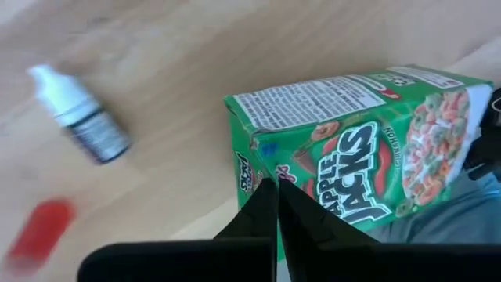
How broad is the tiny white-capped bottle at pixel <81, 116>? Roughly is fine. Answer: Side to side, the width of the tiny white-capped bottle at pixel <81, 116> is about 2 cm.
